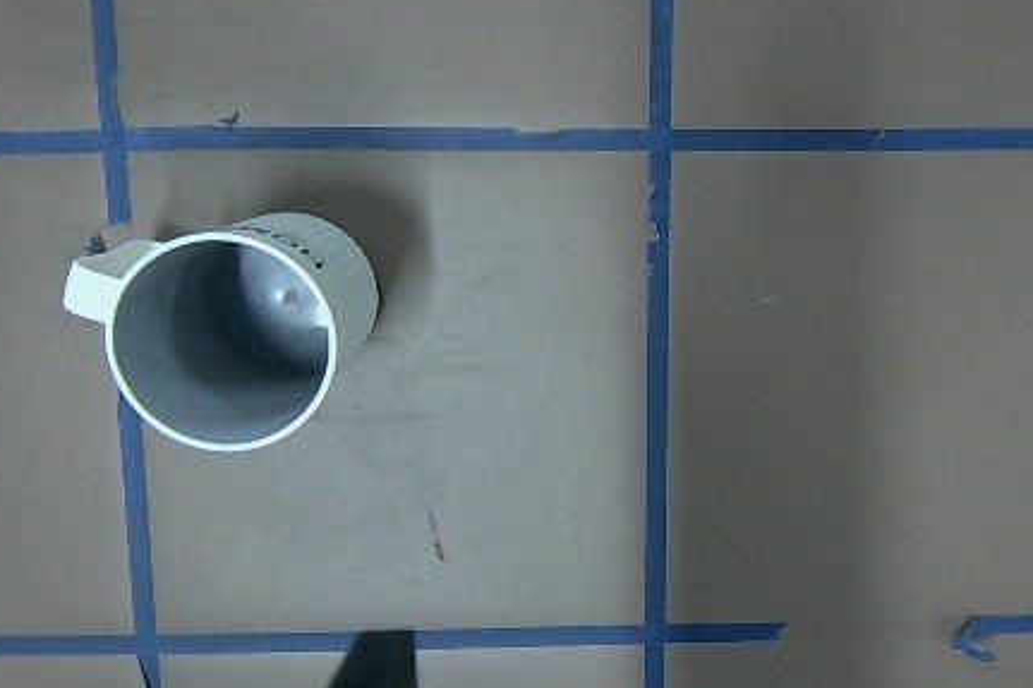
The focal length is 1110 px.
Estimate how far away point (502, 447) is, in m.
0.519
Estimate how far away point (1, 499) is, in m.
0.509
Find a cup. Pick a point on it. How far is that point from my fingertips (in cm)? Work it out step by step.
Where the fingertips would meet: pixel (746, 659), depth ≈ 16.0 cm
Cup: pixel (236, 322), depth ≈ 50.1 cm
Forward = object depth − fingertip depth = 50.1 − 16.0 = 34.1 cm
Right of the fingertips ≈ -20.4 cm
Down from the fingertips ≈ -3.0 cm
Distance = √(forward² + right² + down²) = √(34.1² + (-20.4)² + (-3.0)²) = 39.8 cm
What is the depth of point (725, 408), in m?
0.522
